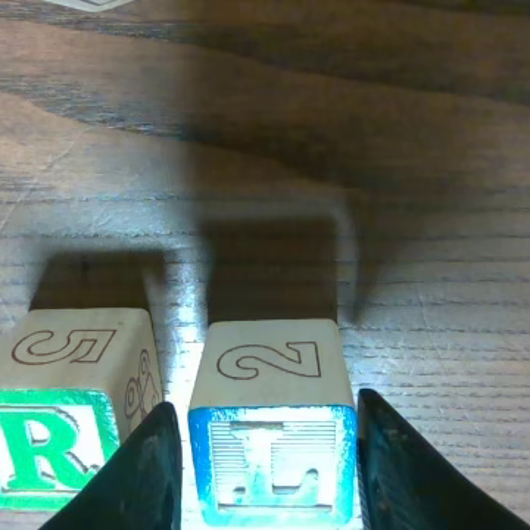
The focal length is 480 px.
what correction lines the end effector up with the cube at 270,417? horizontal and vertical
Right by 0.1 inches, then up by 0.5 inches
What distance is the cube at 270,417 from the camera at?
3.3 inches
